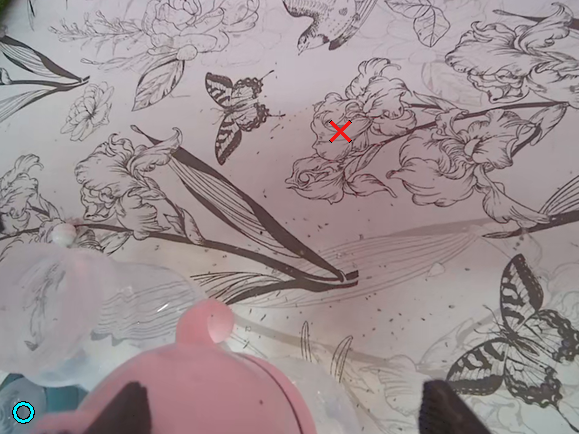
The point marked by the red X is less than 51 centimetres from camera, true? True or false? True
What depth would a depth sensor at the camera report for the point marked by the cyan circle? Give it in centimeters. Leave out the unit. 28.6
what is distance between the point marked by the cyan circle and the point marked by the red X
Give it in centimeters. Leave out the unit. 28.9
